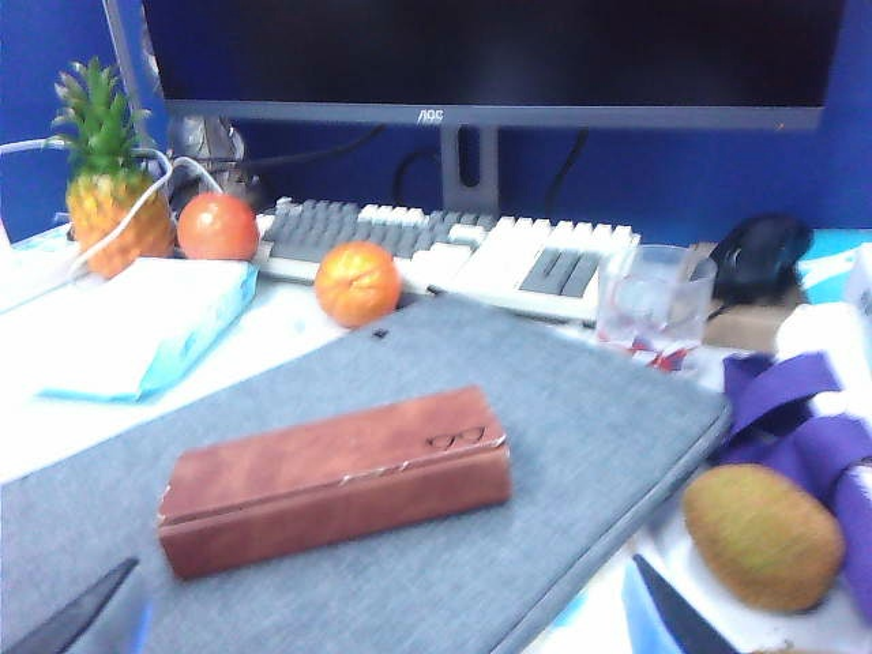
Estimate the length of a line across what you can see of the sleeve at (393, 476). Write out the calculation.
Physical size ≈ 37.6 cm
Endpoints: (23, 476), (688, 476)
Size in pixels = 688 - 23 = 665 px
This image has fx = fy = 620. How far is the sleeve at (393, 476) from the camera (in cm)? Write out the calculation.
Distance = focal length * physical size / size in pixels = 620 * 37.6 / 665 = 35.1 cm
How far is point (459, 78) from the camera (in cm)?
53.3
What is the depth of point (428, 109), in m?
0.555
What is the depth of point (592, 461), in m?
0.333
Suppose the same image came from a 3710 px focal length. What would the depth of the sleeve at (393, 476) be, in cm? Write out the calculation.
Distance = focal length * physical size / size in pixels = 3710 * 37.6 / 665 = 209.8 cm
